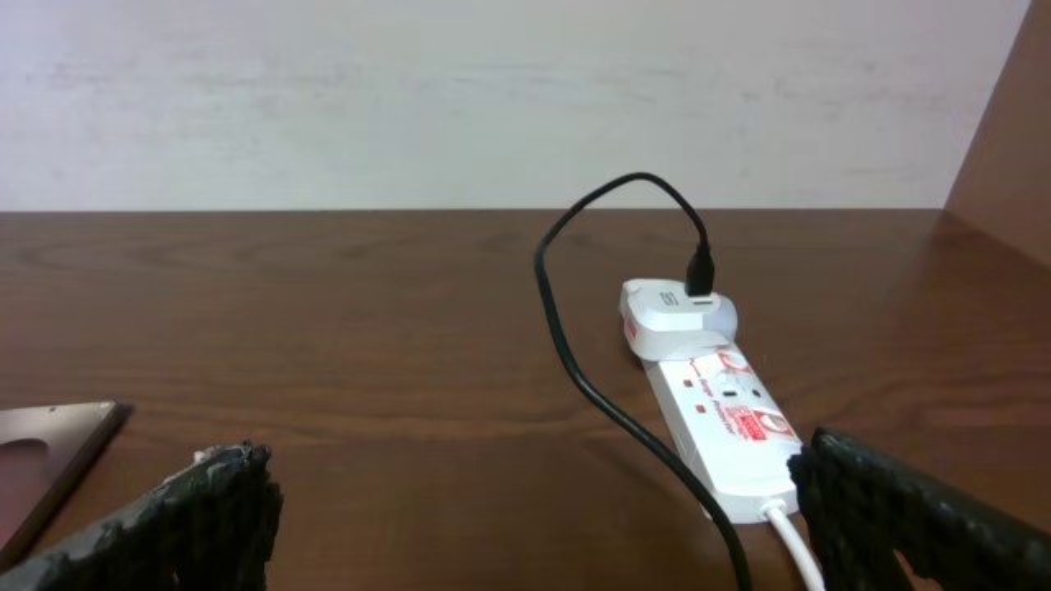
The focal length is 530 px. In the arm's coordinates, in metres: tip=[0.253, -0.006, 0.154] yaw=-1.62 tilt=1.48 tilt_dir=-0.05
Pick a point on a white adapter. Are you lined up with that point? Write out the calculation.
White adapter: pixel (677, 317)
Where the gripper would land if it went straight down: below the picture
Error right in the picture ≈ 0.101 m
Error up in the picture ≈ 0.227 m
Picture right, in the arm's axes = (cos(yaw), sin(yaw)) = (cos(-1.62), sin(-1.62)) = (-0.049, -0.999)
Picture up, in the arm's axes = (-sin(yaw), cos(yaw)) = (0.999, -0.049)
Move = error right × picture right + error up × picture up = 0.101 × (-0.049, -0.999) + 0.227 × (0.999, -0.049) = (0.222, -0.112) m
Target = tip + move = (0.253, -0.006) + (0.222, -0.112) = (0.475, -0.118) m
Distance to move = √(0.222² + (-0.112)²) = 0.249 m
Lined up (within 0.02 m)? 0.249 ≥ 0.02, so no
